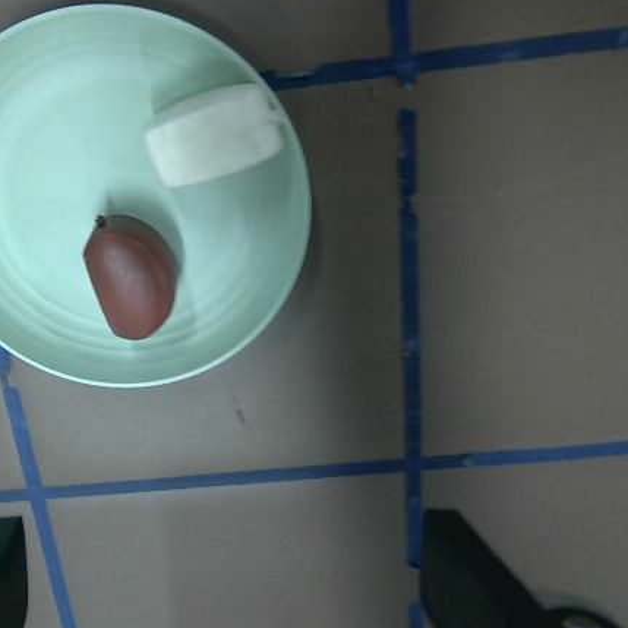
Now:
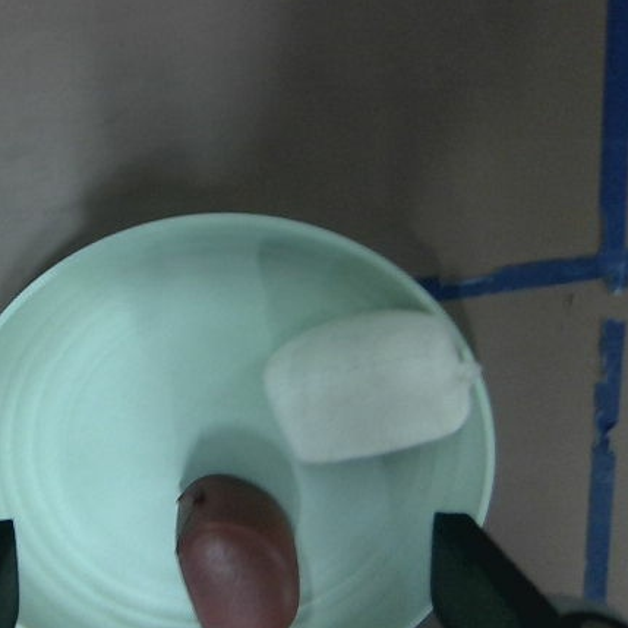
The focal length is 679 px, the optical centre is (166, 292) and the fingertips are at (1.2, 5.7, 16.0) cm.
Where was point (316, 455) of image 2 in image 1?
[176, 181]
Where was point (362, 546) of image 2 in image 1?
[229, 281]
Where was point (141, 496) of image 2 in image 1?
[66, 236]
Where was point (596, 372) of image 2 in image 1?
[396, 149]
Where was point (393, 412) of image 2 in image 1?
[223, 144]
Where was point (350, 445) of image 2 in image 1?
[197, 172]
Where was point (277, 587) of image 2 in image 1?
[157, 283]
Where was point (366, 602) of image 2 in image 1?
[233, 319]
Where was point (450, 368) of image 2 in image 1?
[261, 112]
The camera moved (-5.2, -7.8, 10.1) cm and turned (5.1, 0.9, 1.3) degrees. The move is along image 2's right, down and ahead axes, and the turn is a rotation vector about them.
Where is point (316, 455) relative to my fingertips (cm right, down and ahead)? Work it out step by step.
Same point in image 1: (176, 181)
Lens distortion: small
With the camera's turn undone = (176, 181) rotated by (-5.1, -0.9, -1.3) degrees = (163, 242)
Disparity in y = 242 − 455 = -213 px
Pixels from centre = 242 − 292 = -50 px
Depth = (focal length × move down − pixels from centre × move ahead) / disparity = (679 × (-7.8) − (-50) × 10.1) / (-213) = (-5296.2 − (-505)) / (-213) = -4791.2 / (-213) = 22.5 cm
Right of the camera = (x − centre x) × depth / focal length = (316 − 166) × 22.5 / 679 = 5.0 cm
Down from the camera = (y − centre y) × depth / focal length = (455 − 292) × 22.5 / 679 = 5.4 cm
From the fingertips = (right, down, depth) − fingertips = (5.0, 5.4, 22.5) − (1.2, 5.7, 16.0) = (3.8, -0.3, 6.5) cm
Between the fingers? no
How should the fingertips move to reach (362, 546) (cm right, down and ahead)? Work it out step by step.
Same point in image 1: (229, 281)
Lens distortion: small
With the camera's turn undone = (229, 281) rotated by (-5.1, -0.9, -1.3) degrees = (219, 340)
Disparity in y = 340 − 546 = -206 px
Pixels from centre = 340 − 292 = 48 px
Depth = (focal length × move down − pixels from centre × move ahead) / disparity = (679 × (-7.8) − 48 × 10.1) / (-206) = (-5296.2 − 484.8) / (-206) = -5781 / (-206) = 28.1 cm
Right of the camera = (x − centre x) × depth / focal length = (362 − 166) × 28.1 / 679 = 8.1 cm
Down from the camera = (y − centre y) × depth / focal length = (546 − 292) × 28.1 / 679 = 10.5 cm
From the fingertips = (right, down, depth) − fingertips = (8.1, 10.5, 28.1) − (1.2, 5.7, 16.0) = (6.9, 4.8, 12.1) cm
Between the fingers? no
